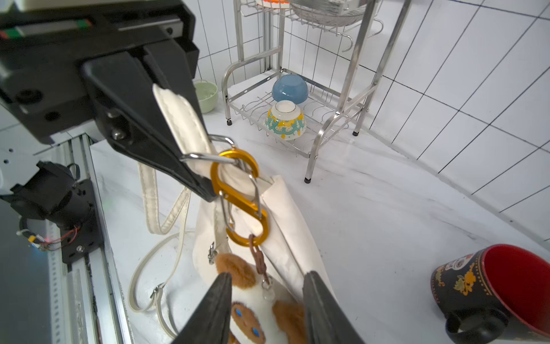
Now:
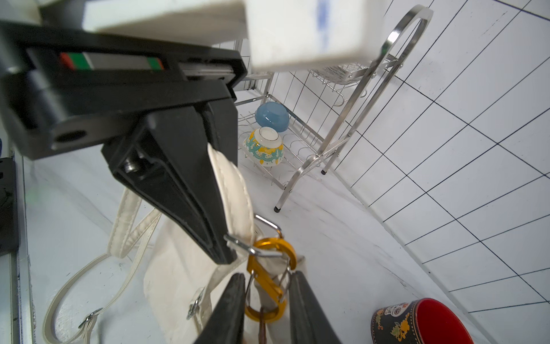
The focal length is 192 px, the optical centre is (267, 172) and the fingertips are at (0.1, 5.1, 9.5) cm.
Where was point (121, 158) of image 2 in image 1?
[106, 126]
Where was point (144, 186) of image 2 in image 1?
[134, 149]
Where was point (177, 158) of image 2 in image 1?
[125, 102]
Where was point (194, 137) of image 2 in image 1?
[136, 79]
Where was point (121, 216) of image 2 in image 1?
[146, 192]
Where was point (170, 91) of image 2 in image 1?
[100, 41]
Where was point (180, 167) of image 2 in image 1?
[132, 111]
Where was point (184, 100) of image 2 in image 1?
[116, 47]
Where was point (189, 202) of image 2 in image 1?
[164, 148]
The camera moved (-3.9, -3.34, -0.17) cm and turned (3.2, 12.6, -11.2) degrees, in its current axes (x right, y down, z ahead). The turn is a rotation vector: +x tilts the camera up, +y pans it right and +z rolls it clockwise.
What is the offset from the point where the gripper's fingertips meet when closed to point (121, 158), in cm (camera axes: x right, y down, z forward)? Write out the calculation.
Same point in image 1: (106, 126)
Lens distortion: small
With the camera's turn undone = (106, 126) rotated by (-3.2, -12.6, 11.2) degrees = (36, 85)
Parallax in x = 36 − 121 = -85 px
Pixels from centre = 36 − 267 = -231 px
Depth = (focal length × move right − pixels from centre × move ahead) / parallax = (192 × (-3.9) − (-231) × (-0.17)) / (-85) = (-748.8 − 39.27) / (-85) = -788.07 / (-85) = 9.3 cm
Right of the camera = (x − centre x) × depth / focal length = (121 − 267) × 9.3 / 192 = -7.1 cm
Down from the camera = (y − centre y) × depth / focal length = (158 − 172) × 9.3 / 192 = -0.7 cm
Offset = (right, down, depth) − fingertips = (-7.1, -0.7, 9.3) − (0.1, 5.1, 9.5) = (-7.2, -5.8, -0.2) cm
Would the fingertips close on that exact spot? no
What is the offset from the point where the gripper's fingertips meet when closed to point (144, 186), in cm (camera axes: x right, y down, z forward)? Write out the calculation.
Same point in image 1: (134, 149)
Lens distortion: small
With the camera's turn undone = (134, 149) rotated by (-3.2, -12.6, 11.2) degrees = (69, 121)
Parallax in x = 69 − 144 = -75 px
Pixels from centre = 69 − 267 = -198 px
Depth = (focal length × move right − pixels from centre × move ahead) / parallax = (192 × (-3.9) − (-198) × (-0.17)) / (-75) = (-748.8 − 33.66) / (-75) = -782.46 / (-75) = 10.4 cm
Right of the camera = (x − centre x) × depth / focal length = (144 − 267) × 10.4 / 192 = -6.7 cm
Down from the camera = (y − centre y) × depth / focal length = (186 − 172) × 10.4 / 192 = 0.8 cm
Offset = (right, down, depth) − fingertips = (-6.7, 0.8, 10.4) − (0.1, 5.1, 9.5) = (-6.8, -4.3, 0.9) cm
Would the fingertips close on that exact spot? no
